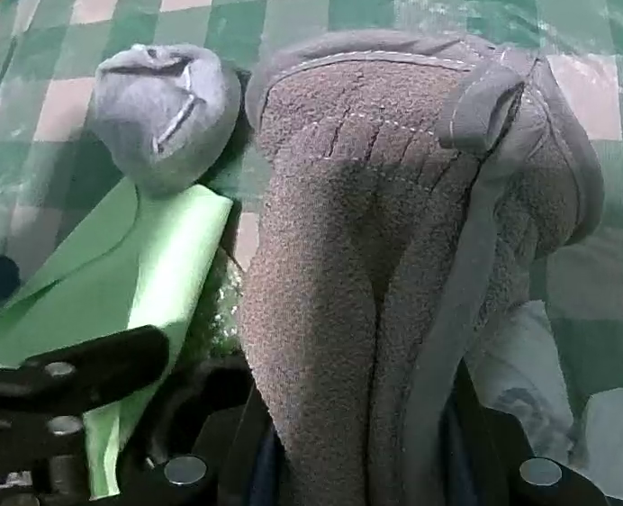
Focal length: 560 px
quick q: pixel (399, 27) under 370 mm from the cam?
Yes.
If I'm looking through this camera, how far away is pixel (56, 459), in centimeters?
Around 10.2 cm.
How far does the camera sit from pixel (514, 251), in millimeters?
Around 112 mm.
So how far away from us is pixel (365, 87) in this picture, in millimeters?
Around 118 mm.
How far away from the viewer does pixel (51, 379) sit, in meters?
Around 0.121 m.
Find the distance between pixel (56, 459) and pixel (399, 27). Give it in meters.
Around 0.197 m.
